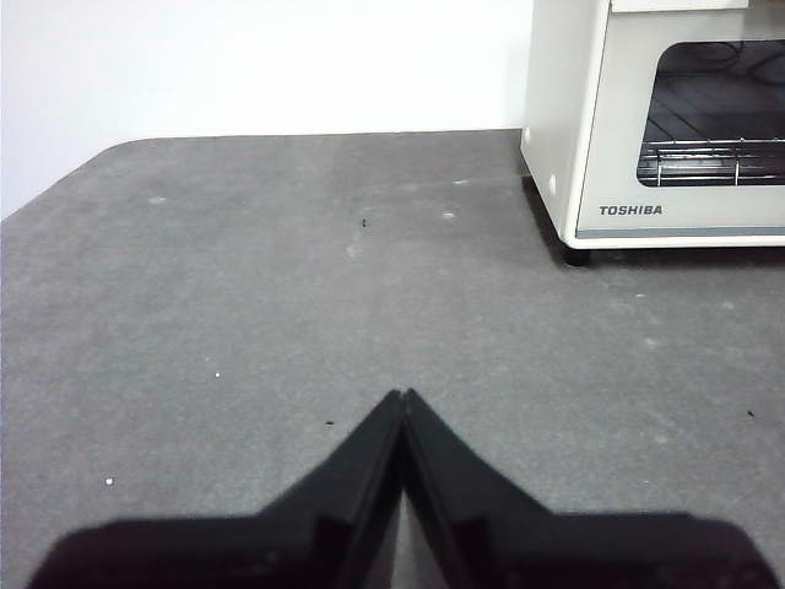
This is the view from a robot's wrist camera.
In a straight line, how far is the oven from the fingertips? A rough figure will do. The oven is 30 cm away.
